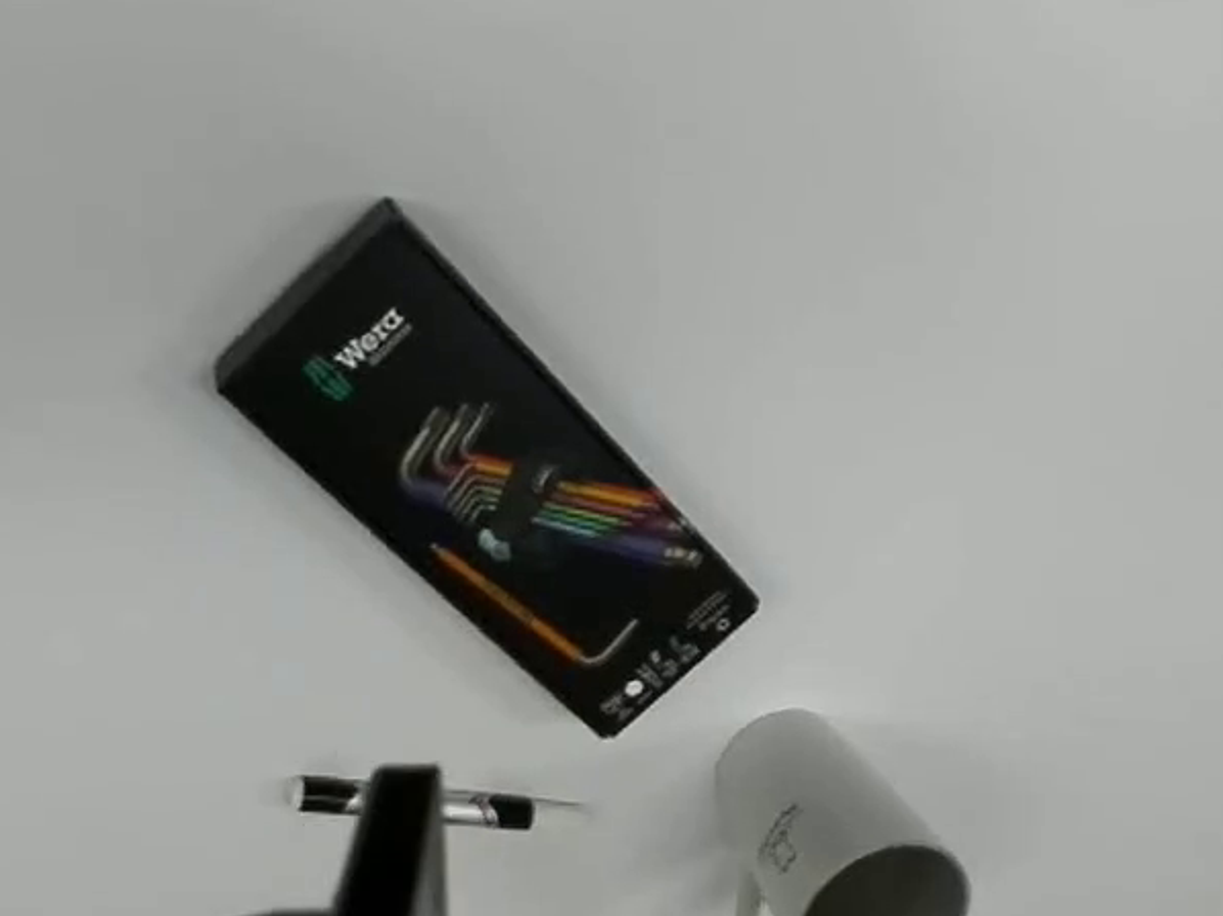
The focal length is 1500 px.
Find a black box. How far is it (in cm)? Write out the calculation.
Position in the image: (379, 373)
Endpoints: (406, 558), (574, 400)
Apparent size = √((574 − 406)² + (558 − 400)²) = 231 px
Real size ≈ 9.5 cm
Depth = focal length × real size / apparent size = 1500 × 9.5 / 231 = 61.7 cm
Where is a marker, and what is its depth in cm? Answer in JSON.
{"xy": [326, 796], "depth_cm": 69.8}
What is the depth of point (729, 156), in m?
0.612
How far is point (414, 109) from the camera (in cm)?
57.0
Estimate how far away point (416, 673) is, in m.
0.687
